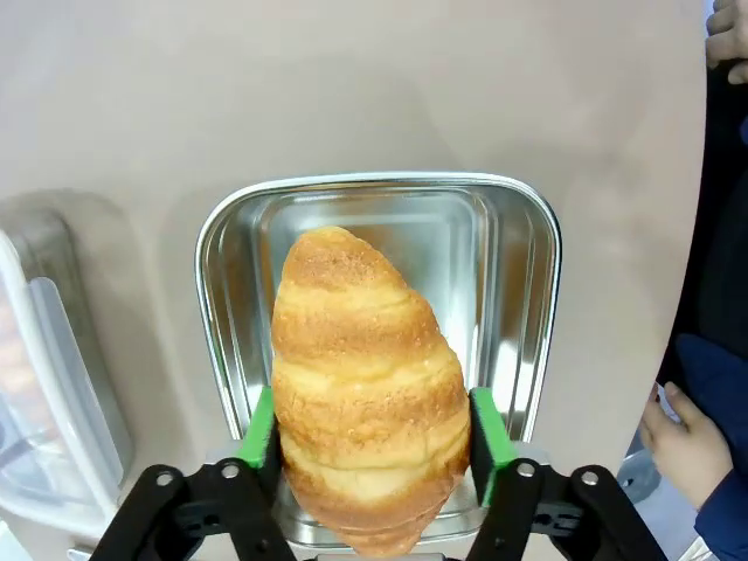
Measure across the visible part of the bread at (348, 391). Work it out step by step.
Physical size ≈ 5.3 cm
Edge pixels: (273, 399), (462, 380)
Size in pixels = √((462 - 273)² + (399 - 380)²) = 190 px
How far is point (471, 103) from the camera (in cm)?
17.1
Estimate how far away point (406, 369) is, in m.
0.107
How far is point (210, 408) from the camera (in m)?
0.222
